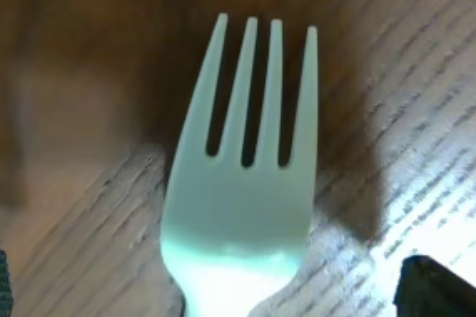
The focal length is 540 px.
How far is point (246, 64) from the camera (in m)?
0.094
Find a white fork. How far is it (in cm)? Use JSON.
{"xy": [234, 224], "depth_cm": 9.3}
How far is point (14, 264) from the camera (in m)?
0.114
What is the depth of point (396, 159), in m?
0.101
